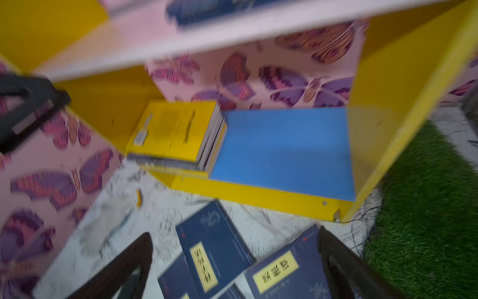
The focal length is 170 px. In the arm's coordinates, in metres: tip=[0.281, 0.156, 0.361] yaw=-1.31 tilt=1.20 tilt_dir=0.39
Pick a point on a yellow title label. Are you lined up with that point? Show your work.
Yellow title label: at (284, 265)
Going straight down, the gripper lands at: (288, 286)
Gap right in the image ≈ -0.001 m
Gap up in the image ≈ 0.033 m
Image right, in the arm's axes = (cos(yaw), sin(yaw)) = (cos(-1.31), sin(-1.31)) = (0.258, -0.966)
Image up, in the arm's axes = (-sin(yaw), cos(yaw)) = (0.966, 0.258)
Move = gap right × image right + gap up × image up = -0.001 × (0.258, -0.966) + 0.033 × (0.966, 0.258) = (0.032, 0.009) m
Goal = tip + move = (0.281, 0.156) + (0.032, 0.009) = (0.313, 0.165) m
Length of the move = √(0.032² + 0.009²) = 0.033 m
Lined up (within 0.02 m)? 0.033 ≥ 0.02, so no
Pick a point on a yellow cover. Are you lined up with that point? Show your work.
Yellow cover: at (170, 132)
Going straight down, the gripper lands at: (288, 286)
Gap right in the image ≈ -0.199 m
Gap up in the image ≈ 0.253 m
Image right, in the arm's axes = (cos(yaw), sin(yaw)) = (cos(-1.31), sin(-1.31)) = (0.258, -0.966)
Image up, in the arm's axes = (-sin(yaw), cos(yaw)) = (0.966, 0.258)
Move = gap right × image right + gap up × image up = -0.199 × (0.258, -0.966) + 0.253 × (0.966, 0.258) = (0.193, 0.258) m
Goal = tip + move = (0.281, 0.156) + (0.193, 0.258) = (0.474, 0.414) m
Length of the move = √(0.193² + 0.258²) = 0.322 m
Lined up (within 0.02 m)? 0.322 ≥ 0.02, so no
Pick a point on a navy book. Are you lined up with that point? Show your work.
Navy book: at (218, 256)
Going straight down, the gripper lands at: (288, 286)
Gap right in the image ≈ -0.151 m
Gap up in the image ≈ 0.055 m
Image right, in the arm's axes = (cos(yaw), sin(yaw)) = (cos(-1.31), sin(-1.31)) = (0.258, -0.966)
Image up, in the arm's axes = (-sin(yaw), cos(yaw)) = (0.966, 0.258)
Move = gap right × image right + gap up × image up = -0.151 × (0.258, -0.966) + 0.055 × (0.966, 0.258) = (0.014, 0.160) m
Goal = tip + move = (0.281, 0.156) + (0.014, 0.160) = (0.295, 0.316) m
Length of the move = √(0.014² + 0.160²) = 0.161 m
Lined up (within 0.02 m)? 0.161 ≥ 0.02, so no
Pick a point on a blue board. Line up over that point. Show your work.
Blue board: at (286, 150)
Going straight down, the gripper lands at: (288, 286)
Gap right in the image ≈ 0.048 m
Gap up in the image ≈ 0.208 m
Image right, in the arm's axes = (cos(yaw), sin(yaw)) = (cos(-1.31), sin(-1.31)) = (0.258, -0.966)
Image up, in the arm's axes = (-sin(yaw), cos(yaw)) = (0.966, 0.258)
Move = gap right × image right + gap up × image up = 0.048 × (0.258, -0.966) + 0.208 × (0.966, 0.258) = (0.213, 0.007) m
Goal = tip + move = (0.281, 0.156) + (0.213, 0.007) = (0.494, 0.163) m
Length of the move = √(0.213² + 0.007²) = 0.213 m
Lined up before the move (within 0.02 m)? 0.213 ≥ 0.02, so no
